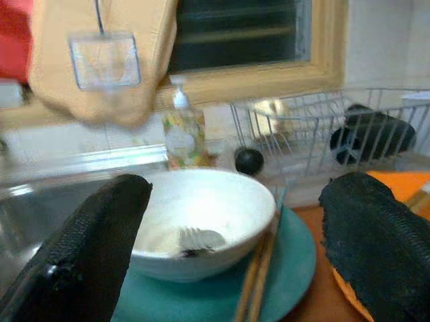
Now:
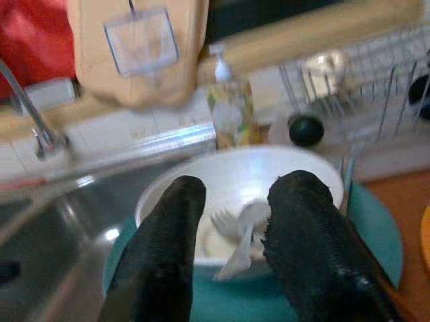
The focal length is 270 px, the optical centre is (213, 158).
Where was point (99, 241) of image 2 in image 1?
[24, 257]
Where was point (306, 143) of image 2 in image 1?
[249, 171]
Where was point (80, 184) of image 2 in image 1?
[13, 194]
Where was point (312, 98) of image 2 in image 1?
[256, 135]
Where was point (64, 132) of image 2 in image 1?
[1, 136]
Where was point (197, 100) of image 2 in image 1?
[153, 123]
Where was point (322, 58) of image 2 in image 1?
[266, 102]
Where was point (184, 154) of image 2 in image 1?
[133, 173]
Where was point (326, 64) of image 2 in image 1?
[269, 108]
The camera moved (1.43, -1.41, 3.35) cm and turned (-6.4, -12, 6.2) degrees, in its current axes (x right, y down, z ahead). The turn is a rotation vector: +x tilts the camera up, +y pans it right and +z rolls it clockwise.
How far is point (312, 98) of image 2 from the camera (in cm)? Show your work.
Same point in image 1: (256, 135)
Lens distortion: small
Corrected for the turn = (256, 135) rotated by (6.4, 12, -6.2) degrees = (313, 94)
Shift in y = 94 - 98 = -4 px, too small to triangulate
Estimated depth ~ 47.0 cm
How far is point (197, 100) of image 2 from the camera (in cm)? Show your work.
Same point in image 1: (153, 123)
Lens distortion: small
Corrected for the turn = (153, 123) rotated by (6.4, 12, -6.2) degrees = (205, 97)
Shift in x = 205 - 197 = 8 px, too small to triangulate
Estimated depth ~ 60.0 cm
